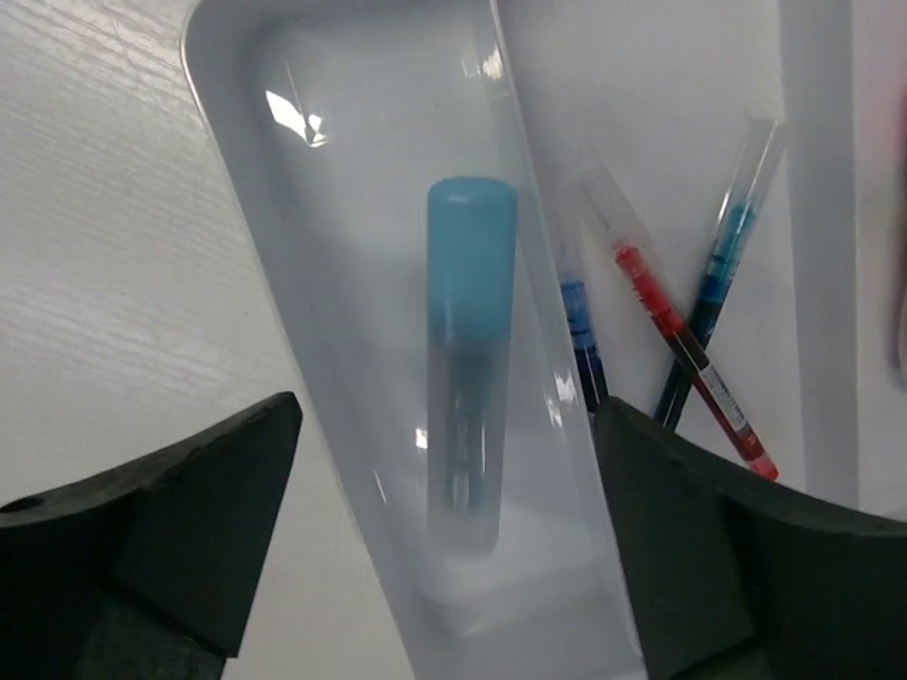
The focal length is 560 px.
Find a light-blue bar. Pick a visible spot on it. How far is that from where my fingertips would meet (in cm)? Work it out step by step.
Where the fingertips would meet: at (444, 407), depth ≈ 14.9 cm
Light-blue bar: at (471, 354), depth ≈ 20.8 cm
Forward = object depth - fingertip depth = 20.8 - 14.9 = 5.9 cm
Right of the fingertips ≈ 0.8 cm
Down from the fingertips ≈ -1.2 cm
Total distance = √(forward² + right² + down²) = √(5.9² + 0.8² + (-1.2)²) = 6.1 cm
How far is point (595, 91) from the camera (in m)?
0.185
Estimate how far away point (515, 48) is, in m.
0.179
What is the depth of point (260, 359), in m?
0.208
